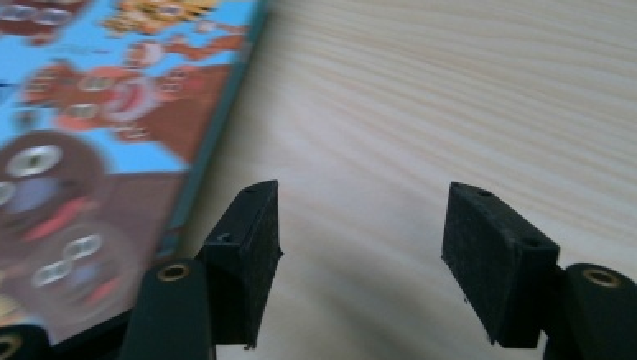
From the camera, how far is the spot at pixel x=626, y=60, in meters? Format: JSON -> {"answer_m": 0.167}
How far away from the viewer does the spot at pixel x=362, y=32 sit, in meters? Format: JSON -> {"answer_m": 0.191}
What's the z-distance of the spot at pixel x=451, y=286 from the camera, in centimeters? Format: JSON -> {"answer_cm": 12.3}
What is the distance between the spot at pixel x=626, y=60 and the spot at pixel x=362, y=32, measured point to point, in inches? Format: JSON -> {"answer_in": 5.0}
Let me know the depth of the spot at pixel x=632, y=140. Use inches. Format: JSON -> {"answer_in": 5.7}
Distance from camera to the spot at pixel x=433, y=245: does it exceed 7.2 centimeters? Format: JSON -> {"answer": true}
